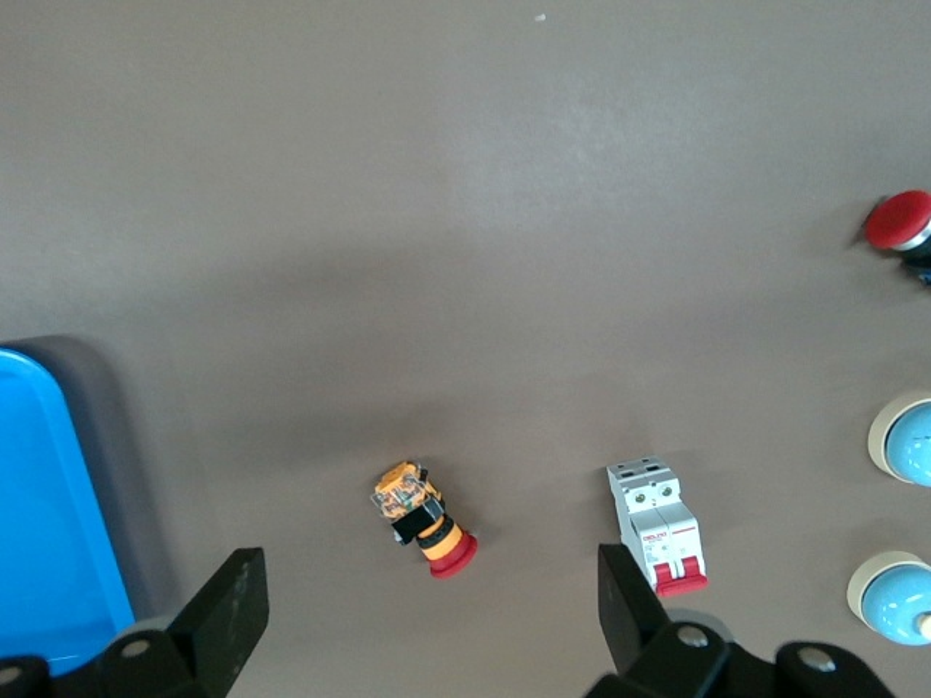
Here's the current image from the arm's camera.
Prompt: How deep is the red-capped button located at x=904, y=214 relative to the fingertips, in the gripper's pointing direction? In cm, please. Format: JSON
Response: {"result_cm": 18.7}

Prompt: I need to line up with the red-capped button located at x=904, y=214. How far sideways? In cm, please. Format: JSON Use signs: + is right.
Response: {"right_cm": 27.7}

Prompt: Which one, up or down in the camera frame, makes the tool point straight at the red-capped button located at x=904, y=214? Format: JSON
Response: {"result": "up"}

